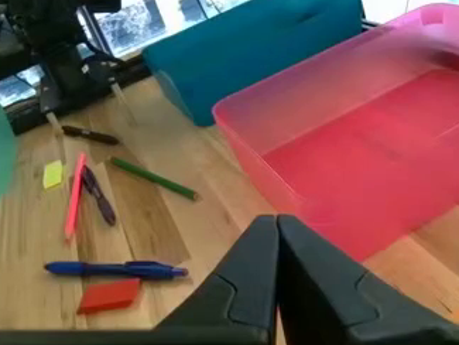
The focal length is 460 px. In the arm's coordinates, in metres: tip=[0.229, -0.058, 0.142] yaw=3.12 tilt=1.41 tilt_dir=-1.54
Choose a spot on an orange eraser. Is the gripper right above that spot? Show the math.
Orange eraser: pixel (106, 296)
Spot straight below the gripper: below the picture
Gap right in the picture ≈ -0.160 m
Gap up in the picture ≈ 0.158 m
Picture right, in the arm's axes = (cos(yaw), sin(yaw)) = (cos(3.12), sin(3.12)) = (-1.000, 0.022)
Picture up, in the arm's axes = (-sin(yaw), cos(yaw)) = (-0.022, -1.000)
Move = gap right × picture right + gap up × picture up = -0.160 × (-1.000, 0.022) + 0.158 × (-0.022, -1.000) = (0.157, -0.162) m
New position = tip + move = (0.229, -0.058) + (0.157, -0.162) = (0.386, -0.220) m
Length of the move = √(0.157² + (-0.162)²) = 0.226 m
Lined up (within 0.02 m)? 0.226 ≥ 0.02, so no
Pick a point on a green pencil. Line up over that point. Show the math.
Green pencil: pixel (181, 190)
Spot straight below the gripper: below the picture
Gap right in the picture ≈ -0.113 m
Gap up in the picture ≈ 0.274 m
Picture right, in the arm's axes = (cos(yaw), sin(yaw)) = (cos(3.12), sin(3.12)) = (-1.000, 0.022)
Picture up, in the arm's axes = (-sin(yaw), cos(yaw)) = (-0.022, -1.000)
Move = gap right × picture right + gap up × picture up = -0.113 × (-1.000, 0.022) + 0.274 × (-0.022, -1.000) = (0.107, -0.276) m
New position = tip + move = (0.229, -0.058) + (0.107, -0.276) = (0.336, -0.334) m
Length of the move = √(0.107² + (-0.276)²) = 0.296 m
Lined up before moving (within 0.02 m)? 0.296 ≥ 0.02, so no
